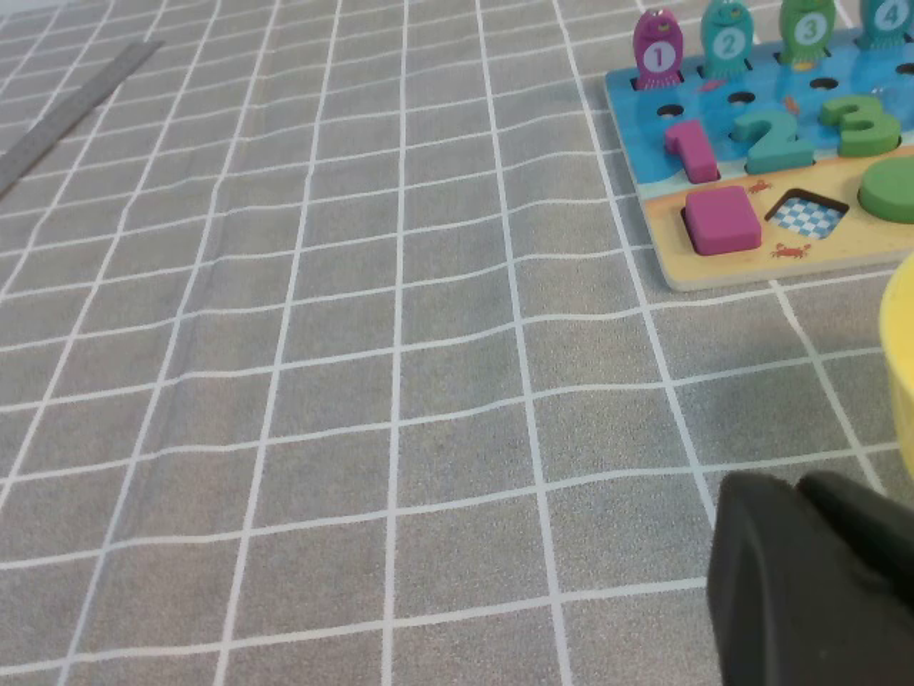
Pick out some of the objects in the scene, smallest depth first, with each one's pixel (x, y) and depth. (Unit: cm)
1. pink square puzzle piece: [719, 220], 33.2 cm
2. wooden number puzzle board: [813, 220], 33.4 cm
3. green number peg: [866, 129], 36.1 cm
4. teal number peg: [776, 146], 36.2 cm
5. green number three piece: [863, 125], 36.4 cm
6. pink number one piece: [687, 139], 37.7 cm
7. teal number peg: [727, 26], 41.3 cm
8. pink number one piece: [657, 36], 41.6 cm
9. gray metal strip: [50, 129], 54.2 cm

